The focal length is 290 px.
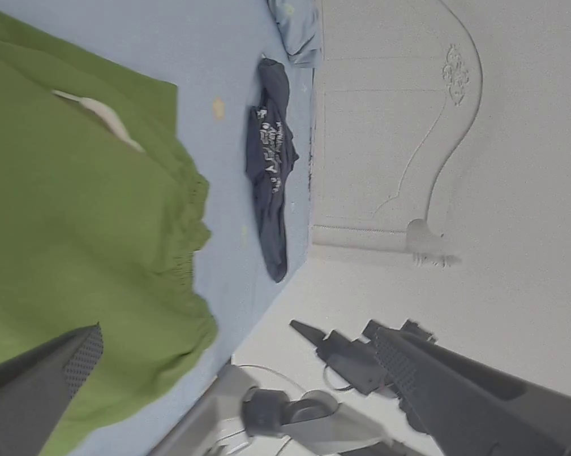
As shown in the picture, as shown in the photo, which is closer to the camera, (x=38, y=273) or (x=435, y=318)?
(x=38, y=273)

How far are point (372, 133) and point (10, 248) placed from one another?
1140 mm

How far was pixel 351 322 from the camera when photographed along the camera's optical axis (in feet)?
4.11

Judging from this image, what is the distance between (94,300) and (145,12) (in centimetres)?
27.6

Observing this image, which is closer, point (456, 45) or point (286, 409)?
point (286, 409)

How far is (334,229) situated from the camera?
1.19 meters

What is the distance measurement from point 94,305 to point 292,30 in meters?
0.71

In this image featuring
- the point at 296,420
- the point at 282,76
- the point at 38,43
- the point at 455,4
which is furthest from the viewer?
the point at 455,4

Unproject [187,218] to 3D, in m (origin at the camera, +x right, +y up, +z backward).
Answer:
(-0.098, 0.009, -0.284)

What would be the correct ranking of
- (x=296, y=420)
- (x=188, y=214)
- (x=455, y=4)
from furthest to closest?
(x=455, y=4)
(x=296, y=420)
(x=188, y=214)

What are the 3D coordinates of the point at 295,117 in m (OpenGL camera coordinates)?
(0.035, 0.325, -0.836)

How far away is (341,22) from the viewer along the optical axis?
3.313 ft

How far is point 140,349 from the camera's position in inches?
7.83

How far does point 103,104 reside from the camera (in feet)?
0.53

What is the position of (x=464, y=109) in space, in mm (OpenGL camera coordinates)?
(682, 413, -976)

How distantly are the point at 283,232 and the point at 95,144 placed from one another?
1.976 ft

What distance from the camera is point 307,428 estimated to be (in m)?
0.43

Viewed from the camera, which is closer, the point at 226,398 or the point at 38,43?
the point at 38,43

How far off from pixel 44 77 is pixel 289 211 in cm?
74.5

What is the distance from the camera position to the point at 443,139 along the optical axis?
1020mm

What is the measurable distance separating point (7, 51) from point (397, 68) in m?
1.19

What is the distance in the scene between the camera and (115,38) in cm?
19.7

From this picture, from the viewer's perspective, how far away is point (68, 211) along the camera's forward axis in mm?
151
